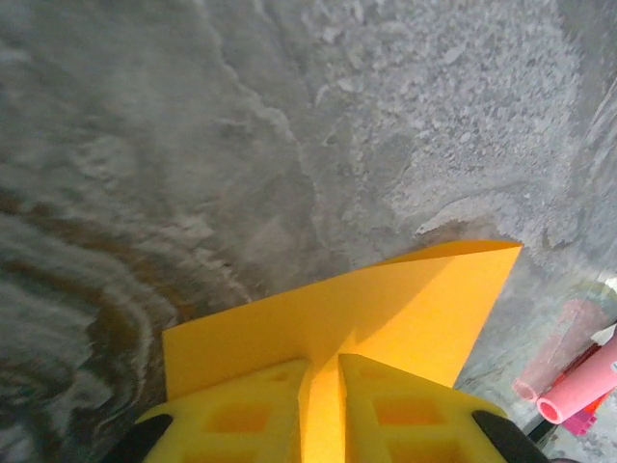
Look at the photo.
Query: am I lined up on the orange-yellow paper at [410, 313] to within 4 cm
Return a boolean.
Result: True
